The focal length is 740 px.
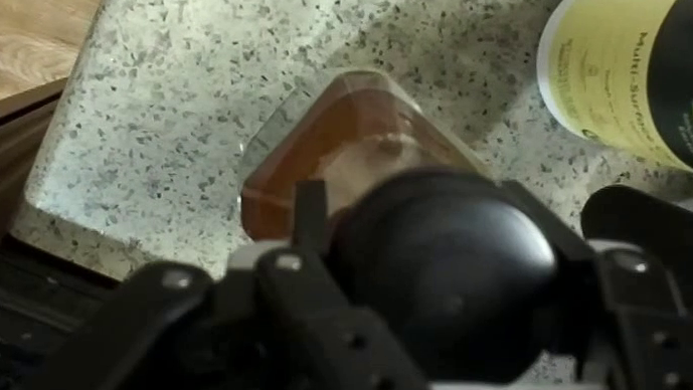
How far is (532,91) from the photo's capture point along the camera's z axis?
0.37 meters

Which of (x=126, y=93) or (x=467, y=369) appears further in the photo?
(x=126, y=93)

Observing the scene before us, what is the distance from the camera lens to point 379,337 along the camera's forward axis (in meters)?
0.10

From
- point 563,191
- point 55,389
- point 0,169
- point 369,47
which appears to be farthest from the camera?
point 0,169

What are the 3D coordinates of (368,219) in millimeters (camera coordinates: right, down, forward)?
(4, 5, 146)

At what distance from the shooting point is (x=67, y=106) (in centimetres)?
33.9

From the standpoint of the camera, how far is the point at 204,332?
112 millimetres

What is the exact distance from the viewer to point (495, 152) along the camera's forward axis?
376 mm

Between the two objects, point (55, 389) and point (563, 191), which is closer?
point (55, 389)

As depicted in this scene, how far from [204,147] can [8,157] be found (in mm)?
195

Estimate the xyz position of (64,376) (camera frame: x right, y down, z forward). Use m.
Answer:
(-0.037, 0.024, 0.096)

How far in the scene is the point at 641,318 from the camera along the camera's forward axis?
108 millimetres

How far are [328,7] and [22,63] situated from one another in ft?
3.02

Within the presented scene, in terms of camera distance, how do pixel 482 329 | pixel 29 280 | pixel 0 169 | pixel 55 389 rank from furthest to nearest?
pixel 0 169
pixel 29 280
pixel 482 329
pixel 55 389

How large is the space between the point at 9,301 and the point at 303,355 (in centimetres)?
24.0

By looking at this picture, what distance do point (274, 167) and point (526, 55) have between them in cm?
19.7

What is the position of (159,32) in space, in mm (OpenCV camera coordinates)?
(-88, -76, 336)

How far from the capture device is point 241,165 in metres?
0.35

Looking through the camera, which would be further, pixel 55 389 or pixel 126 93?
pixel 126 93

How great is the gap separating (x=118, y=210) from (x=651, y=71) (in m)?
0.24

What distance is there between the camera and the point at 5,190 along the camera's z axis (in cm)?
40.7

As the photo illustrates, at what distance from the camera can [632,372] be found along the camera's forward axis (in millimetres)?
96

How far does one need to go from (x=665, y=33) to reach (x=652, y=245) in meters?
0.09
